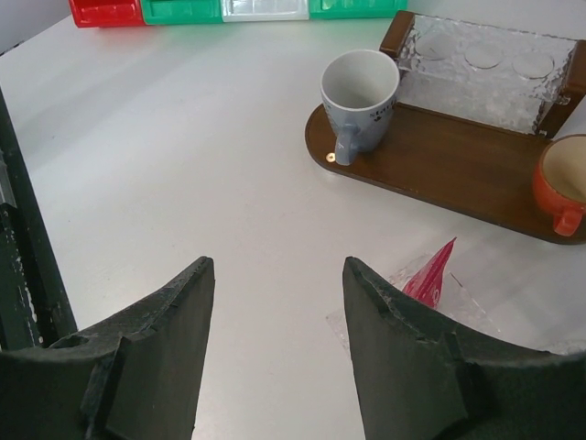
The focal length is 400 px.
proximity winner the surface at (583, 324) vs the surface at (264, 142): the surface at (583, 324)
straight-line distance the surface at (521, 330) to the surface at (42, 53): 30 inches
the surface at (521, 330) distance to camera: 14 inches
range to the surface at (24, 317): 17 inches
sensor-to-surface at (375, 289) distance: 4 inches
